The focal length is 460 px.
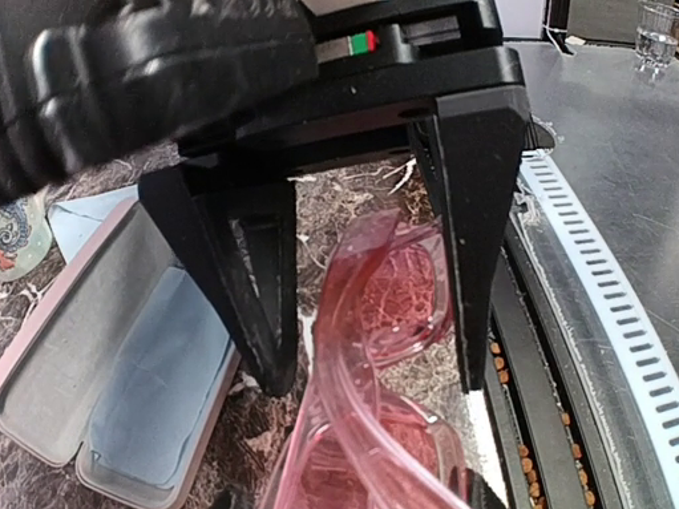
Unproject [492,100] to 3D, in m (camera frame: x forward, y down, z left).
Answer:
(0.088, -0.032, -0.032)

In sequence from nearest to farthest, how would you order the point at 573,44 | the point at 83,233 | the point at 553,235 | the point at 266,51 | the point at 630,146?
the point at 266,51
the point at 553,235
the point at 83,233
the point at 630,146
the point at 573,44

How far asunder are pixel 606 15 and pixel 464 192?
3277mm

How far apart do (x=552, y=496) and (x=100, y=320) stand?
10.33 inches

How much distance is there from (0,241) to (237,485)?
0.930ft

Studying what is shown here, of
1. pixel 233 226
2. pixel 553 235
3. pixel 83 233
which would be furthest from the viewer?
pixel 83 233

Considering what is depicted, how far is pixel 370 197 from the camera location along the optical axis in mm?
372

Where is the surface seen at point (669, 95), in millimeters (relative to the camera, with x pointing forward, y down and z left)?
(496, -224, -460)

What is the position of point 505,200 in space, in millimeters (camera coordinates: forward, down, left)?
(96, -12, -37)

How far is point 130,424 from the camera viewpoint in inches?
9.10

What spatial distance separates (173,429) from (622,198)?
38.7cm

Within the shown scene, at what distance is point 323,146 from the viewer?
0.469 ft

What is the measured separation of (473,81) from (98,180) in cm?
45.8

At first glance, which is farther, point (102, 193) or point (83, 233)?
point (102, 193)

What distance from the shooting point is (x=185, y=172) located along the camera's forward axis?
115 millimetres

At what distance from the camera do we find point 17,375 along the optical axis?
6.98 inches

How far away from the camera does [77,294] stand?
21.8 centimetres

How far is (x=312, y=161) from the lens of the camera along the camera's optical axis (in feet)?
0.481

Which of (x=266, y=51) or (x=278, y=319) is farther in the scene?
(x=278, y=319)

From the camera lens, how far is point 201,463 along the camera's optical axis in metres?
0.223

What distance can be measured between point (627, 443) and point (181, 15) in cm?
26.8

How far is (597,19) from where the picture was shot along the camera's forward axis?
7.502 ft

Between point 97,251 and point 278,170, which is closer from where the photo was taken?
point 278,170
